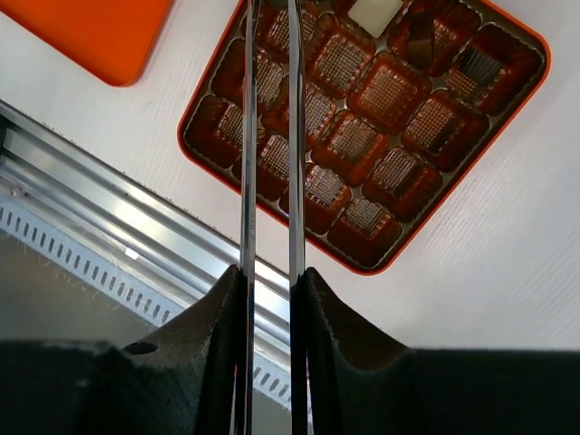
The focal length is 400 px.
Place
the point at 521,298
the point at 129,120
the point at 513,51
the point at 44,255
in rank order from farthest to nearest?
the point at 44,255
the point at 129,120
the point at 521,298
the point at 513,51

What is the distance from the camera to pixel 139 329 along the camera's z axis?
0.414 meters

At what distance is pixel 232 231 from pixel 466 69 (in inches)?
8.88

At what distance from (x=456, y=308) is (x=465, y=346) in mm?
38

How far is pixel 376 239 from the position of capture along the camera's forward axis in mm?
314

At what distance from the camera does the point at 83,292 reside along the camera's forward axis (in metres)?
0.416

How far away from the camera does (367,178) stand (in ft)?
1.019

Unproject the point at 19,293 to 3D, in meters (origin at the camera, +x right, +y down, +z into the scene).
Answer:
(-0.308, 0.086, 0.435)

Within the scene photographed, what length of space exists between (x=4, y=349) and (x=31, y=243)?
0.457 metres

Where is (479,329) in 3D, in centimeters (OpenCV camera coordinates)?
(16.3, 9.6, 33.8)

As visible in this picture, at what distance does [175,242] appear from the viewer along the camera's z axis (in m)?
0.376

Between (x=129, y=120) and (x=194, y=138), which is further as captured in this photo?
(x=129, y=120)

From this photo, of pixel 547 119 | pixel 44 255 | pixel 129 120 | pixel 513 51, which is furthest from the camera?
pixel 44 255

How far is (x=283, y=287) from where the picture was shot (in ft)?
1.202

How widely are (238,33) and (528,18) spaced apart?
0.196 m

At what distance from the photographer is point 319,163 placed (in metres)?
0.314

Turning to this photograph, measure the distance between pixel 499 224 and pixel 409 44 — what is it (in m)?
0.155

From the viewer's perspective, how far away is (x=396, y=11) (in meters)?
0.263

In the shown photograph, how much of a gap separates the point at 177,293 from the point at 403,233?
0.233 metres

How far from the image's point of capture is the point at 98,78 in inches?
13.31

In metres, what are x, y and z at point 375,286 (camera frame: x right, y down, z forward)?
(0.075, 0.061, 0.347)

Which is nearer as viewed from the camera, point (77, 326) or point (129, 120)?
point (129, 120)

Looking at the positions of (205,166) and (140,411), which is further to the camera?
(205,166)
